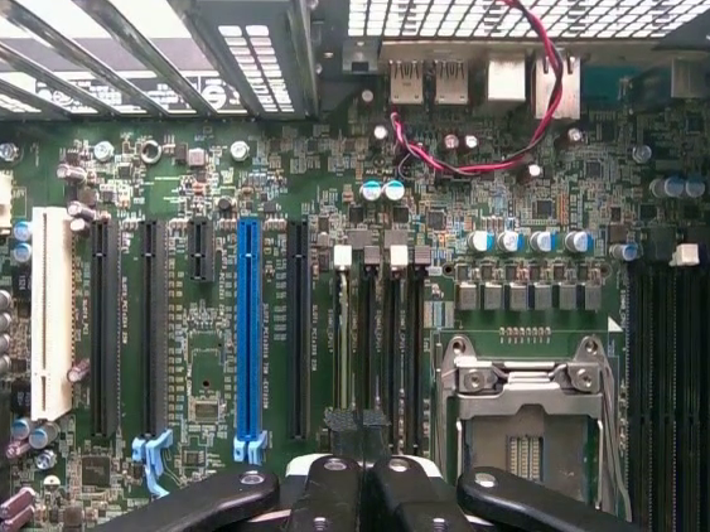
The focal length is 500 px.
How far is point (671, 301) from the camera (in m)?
0.209
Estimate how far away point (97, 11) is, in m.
0.113
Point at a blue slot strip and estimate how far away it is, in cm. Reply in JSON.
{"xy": [250, 438], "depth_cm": 20.4}
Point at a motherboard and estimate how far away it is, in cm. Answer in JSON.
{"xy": [245, 291], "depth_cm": 20.5}
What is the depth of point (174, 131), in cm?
21.5
